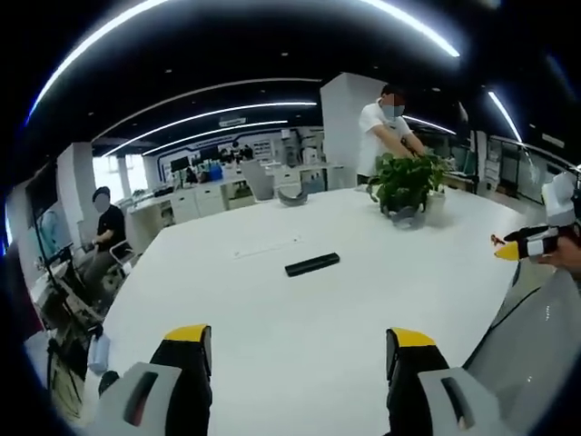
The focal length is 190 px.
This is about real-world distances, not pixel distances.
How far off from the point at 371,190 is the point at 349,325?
2.243 ft

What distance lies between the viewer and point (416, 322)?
0.291m

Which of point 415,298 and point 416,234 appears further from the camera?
point 416,234

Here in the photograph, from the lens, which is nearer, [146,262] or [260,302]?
[260,302]

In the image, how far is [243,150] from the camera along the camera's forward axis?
16.211ft

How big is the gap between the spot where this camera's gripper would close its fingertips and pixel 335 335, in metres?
0.231

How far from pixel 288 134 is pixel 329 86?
8.357 ft

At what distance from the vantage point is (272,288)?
0.443 meters

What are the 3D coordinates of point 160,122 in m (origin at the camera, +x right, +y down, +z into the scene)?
(-3.224, -2.547, 2.942)

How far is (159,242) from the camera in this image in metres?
0.775

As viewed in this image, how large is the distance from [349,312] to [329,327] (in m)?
0.056

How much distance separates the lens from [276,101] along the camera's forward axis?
11.847 feet

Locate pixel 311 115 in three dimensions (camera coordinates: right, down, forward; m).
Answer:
(0.325, -3.546, 5.013)

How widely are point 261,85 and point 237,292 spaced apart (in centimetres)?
408.8

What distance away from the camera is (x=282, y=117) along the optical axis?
16.359ft

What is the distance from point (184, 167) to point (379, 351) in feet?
17.349

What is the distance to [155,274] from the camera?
0.513 meters

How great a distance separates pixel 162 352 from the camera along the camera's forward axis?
0.063 m

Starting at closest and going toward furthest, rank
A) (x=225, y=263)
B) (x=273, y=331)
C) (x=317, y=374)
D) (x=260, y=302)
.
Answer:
1. (x=317, y=374)
2. (x=273, y=331)
3. (x=260, y=302)
4. (x=225, y=263)

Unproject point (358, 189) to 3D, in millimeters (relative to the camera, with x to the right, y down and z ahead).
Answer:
(390, -301, 1250)

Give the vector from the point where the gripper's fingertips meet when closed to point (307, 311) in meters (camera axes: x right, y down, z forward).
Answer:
(0.015, 0.107, 0.244)

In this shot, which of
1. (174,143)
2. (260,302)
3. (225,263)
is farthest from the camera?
(174,143)

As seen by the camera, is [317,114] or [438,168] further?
[317,114]

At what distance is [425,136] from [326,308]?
5848 mm

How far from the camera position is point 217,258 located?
0.595 meters

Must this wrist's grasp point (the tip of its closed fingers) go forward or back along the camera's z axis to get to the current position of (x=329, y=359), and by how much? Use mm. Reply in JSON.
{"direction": "forward", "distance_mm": 136}

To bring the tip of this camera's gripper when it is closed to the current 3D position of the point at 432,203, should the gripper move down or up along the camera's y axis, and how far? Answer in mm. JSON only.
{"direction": "up", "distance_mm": 171}
